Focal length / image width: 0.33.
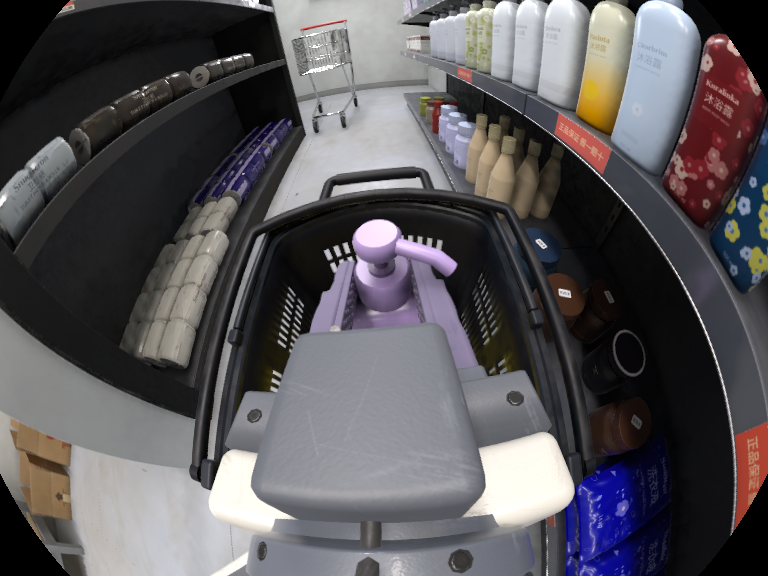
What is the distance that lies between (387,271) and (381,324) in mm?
35

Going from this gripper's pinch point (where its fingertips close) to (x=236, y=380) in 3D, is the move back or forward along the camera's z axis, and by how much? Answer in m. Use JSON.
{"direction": "forward", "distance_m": 0.096}

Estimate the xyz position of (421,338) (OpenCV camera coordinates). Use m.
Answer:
(0.007, 0.009, 0.046)

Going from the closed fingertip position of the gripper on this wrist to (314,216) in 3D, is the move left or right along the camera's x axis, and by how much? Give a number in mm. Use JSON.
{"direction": "left", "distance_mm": 121}

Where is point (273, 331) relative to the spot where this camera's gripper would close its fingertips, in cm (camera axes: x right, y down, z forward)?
(-16.8, 7.9, 19.6)

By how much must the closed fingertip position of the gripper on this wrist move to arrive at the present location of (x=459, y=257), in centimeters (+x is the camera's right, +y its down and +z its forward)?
(14.3, -4.5, 30.2)

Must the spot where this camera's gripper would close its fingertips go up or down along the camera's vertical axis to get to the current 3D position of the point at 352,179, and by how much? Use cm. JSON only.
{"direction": "up", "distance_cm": 18.3}

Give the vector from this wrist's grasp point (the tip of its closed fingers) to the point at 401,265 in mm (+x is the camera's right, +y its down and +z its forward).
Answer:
(10, 0, -21)

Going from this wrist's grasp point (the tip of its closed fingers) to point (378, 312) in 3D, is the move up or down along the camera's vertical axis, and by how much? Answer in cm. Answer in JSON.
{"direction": "down", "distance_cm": 2.8}

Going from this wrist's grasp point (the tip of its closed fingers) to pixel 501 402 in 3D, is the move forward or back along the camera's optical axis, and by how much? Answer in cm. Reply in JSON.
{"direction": "back", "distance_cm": 11.5}

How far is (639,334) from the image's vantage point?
451mm

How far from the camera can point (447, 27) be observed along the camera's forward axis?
533mm

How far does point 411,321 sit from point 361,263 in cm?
4.7

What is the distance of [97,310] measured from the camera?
1.667ft

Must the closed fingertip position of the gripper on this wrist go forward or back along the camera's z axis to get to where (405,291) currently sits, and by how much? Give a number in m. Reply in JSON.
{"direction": "back", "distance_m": 0.020}

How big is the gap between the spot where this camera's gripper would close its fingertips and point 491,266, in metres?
0.262

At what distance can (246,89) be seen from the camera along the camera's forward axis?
4.303 ft

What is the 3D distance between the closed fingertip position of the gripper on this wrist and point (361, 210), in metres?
0.298

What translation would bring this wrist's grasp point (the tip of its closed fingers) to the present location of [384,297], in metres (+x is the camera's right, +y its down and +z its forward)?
(0.001, 0.018, -0.025)

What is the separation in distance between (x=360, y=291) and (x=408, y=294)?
0.029 m
